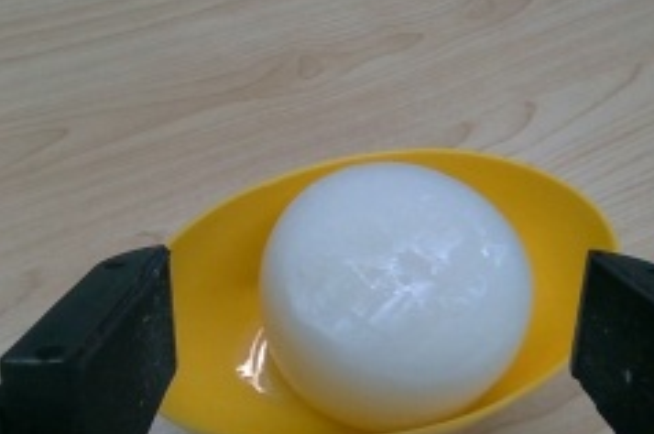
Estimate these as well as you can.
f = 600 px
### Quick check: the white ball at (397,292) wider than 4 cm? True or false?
true

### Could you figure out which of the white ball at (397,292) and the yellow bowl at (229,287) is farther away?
Seen from the camera, of the white ball at (397,292) and the yellow bowl at (229,287) the further one is the yellow bowl.

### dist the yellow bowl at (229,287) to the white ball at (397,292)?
Taking depth into account, the yellow bowl at (229,287) and the white ball at (397,292) are 5.0 cm apart.

